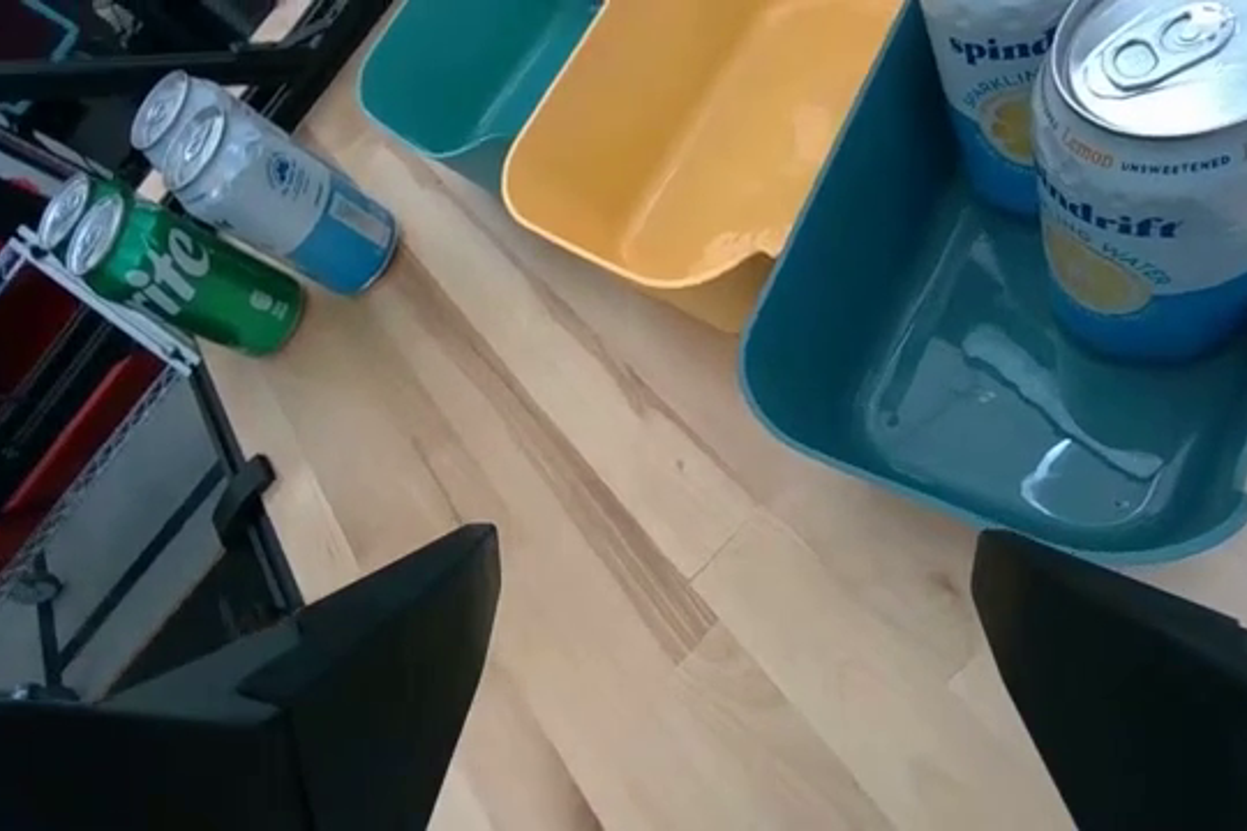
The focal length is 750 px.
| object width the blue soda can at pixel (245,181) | 0.06 m |
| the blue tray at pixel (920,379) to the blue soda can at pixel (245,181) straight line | 0.37 m |
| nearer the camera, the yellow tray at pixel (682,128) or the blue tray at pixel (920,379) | The blue tray |
